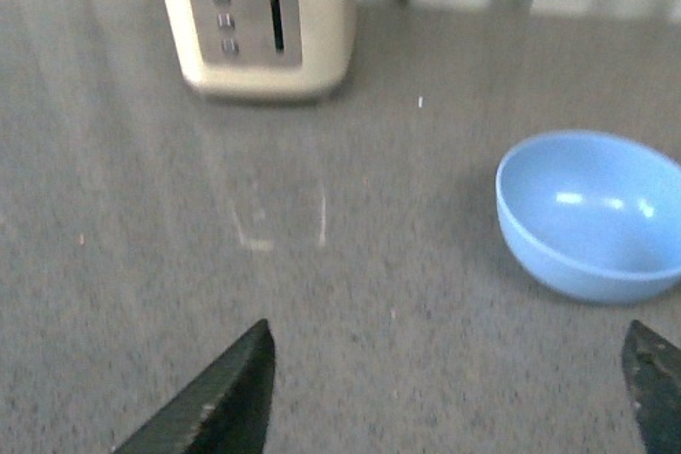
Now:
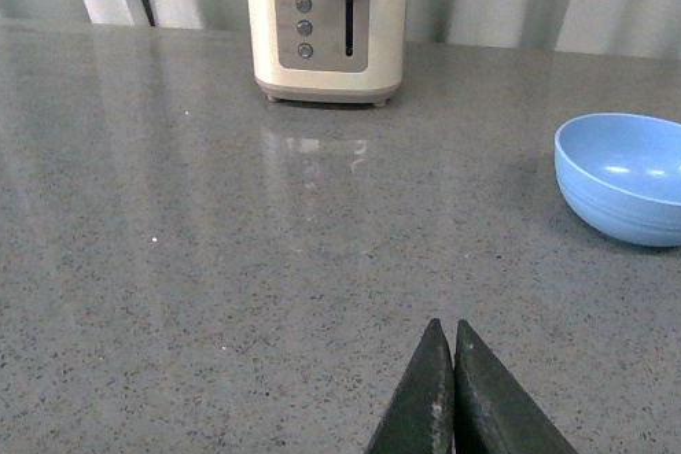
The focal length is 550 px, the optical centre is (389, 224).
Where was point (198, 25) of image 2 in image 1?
out of view
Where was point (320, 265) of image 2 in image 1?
[231, 332]
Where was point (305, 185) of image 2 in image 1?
[228, 216]
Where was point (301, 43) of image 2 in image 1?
[224, 38]
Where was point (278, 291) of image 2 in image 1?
[181, 370]
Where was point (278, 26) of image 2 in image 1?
[196, 21]
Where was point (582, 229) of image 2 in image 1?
[525, 272]
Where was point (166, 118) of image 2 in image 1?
[85, 123]
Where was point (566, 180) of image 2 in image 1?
[505, 230]
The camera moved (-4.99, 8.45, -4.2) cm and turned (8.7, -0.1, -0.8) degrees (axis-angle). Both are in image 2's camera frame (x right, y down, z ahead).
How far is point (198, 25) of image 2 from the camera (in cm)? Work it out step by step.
In image 1: out of view, so can't triangulate
Depth ≈ 76.8 cm
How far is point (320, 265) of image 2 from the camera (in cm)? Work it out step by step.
In image 1: (231, 332)
Lens distortion: small
With the camera's turn undone = (231, 332) rotated by (-8.7, 0.1, 0.8) degrees = (223, 420)
Disparity in y = 420 - 265 = 155 px
Pixels from centre = 420 - 224 = 196 px
Depth = (focal length × move down - pixels from centre × move ahead) / disparity = (550 × 8.45 - 196 × (-4.2)) / 155 = (4647.5 - (-823.2)) / 155 = 5470.7 / 155 = 35.3 cm
